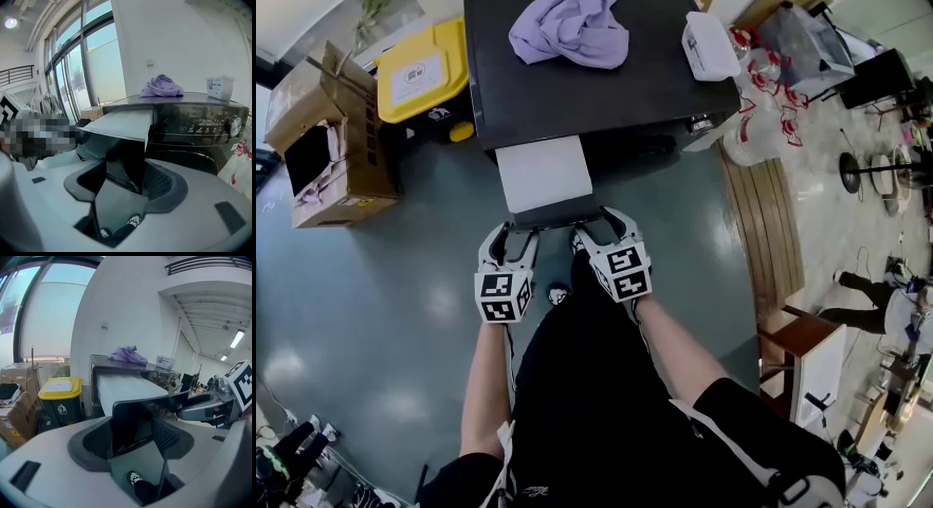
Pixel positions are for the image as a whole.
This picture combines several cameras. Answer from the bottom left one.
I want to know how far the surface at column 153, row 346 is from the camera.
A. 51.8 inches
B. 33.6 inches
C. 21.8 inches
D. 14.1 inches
A
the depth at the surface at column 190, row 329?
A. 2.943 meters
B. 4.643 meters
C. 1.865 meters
C
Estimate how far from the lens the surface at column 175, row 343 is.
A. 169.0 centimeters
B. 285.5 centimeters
A
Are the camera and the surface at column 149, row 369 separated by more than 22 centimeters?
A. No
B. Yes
B
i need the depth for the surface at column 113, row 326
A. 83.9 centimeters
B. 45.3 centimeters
A
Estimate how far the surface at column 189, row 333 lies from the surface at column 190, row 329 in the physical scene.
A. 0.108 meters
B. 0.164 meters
B
